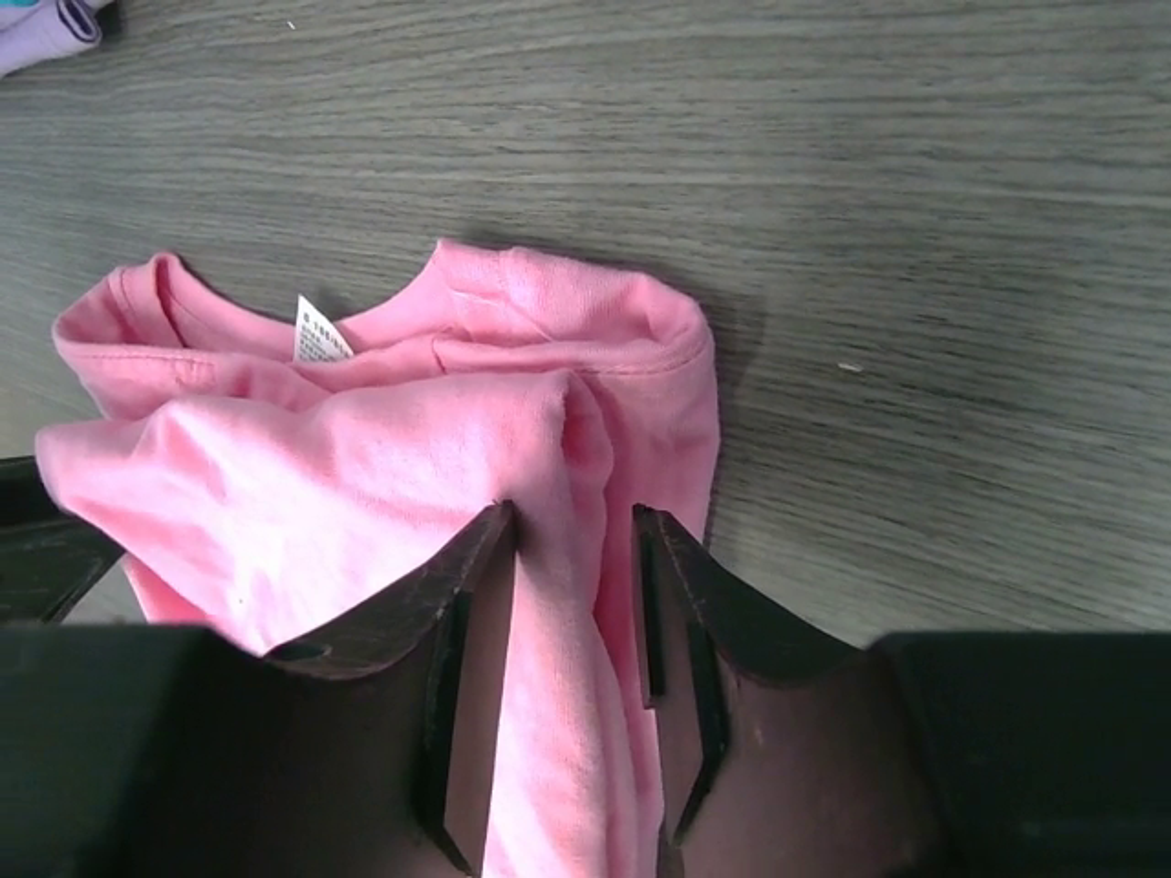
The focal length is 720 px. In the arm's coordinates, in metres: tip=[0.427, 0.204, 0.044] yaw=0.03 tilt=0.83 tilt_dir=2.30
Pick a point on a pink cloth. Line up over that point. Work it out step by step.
Pink cloth: at (269, 485)
Spot straight below the gripper: (574, 524)
Error right in the image ≈ -0.092 m
Error up in the image ≈ -0.007 m (measured parallel to the ground, though from here the point appears above the landing spot)
Image right, in the arm's axes = (cos(yaw), sin(yaw)) = (cos(0.03), sin(0.03)) = (1.000, 0.030)
Image up, in the arm's axes = (-sin(yaw), cos(yaw)) = (-0.030, 1.000)
Move = error right × image right + error up × image up = -0.092 × (1.000, 0.030) + (-0.007) × (-0.030, 1.000) = (-0.092, -0.010) m
Goal = tip + move = (0.427, 0.204) + (-0.092, -0.010) = (0.335, 0.194) m
Length of the move = √((-0.092)² + (-0.010)²) = 0.093 m
Lined up before the move (within 0.02 m)? 0.093 ≥ 0.02, so no
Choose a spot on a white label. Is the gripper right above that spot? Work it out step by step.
White label: at (319, 339)
Spot straight below the gripper: (574, 524)
Error right in the image ≈ -0.105 m
Error up in the image ≈ 0.028 m
Image right, in the arm's axes = (cos(yaw), sin(yaw)) = (cos(0.03), sin(0.03)) = (1.000, 0.030)
Image up, in the arm's axes = (-sin(yaw), cos(yaw)) = (-0.030, 1.000)
Move = error right × image right + error up × image up = -0.105 × (1.000, 0.030) + 0.028 × (-0.030, 1.000) = (-0.106, 0.025) m
Goal = tip + move = (0.427, 0.204) + (-0.106, 0.025) = (0.321, 0.229) m
Length of the move = √((-0.106)² + 0.025²) = 0.109 m
Lined up (within 0.02 m)? 0.109 ≥ 0.02, so no
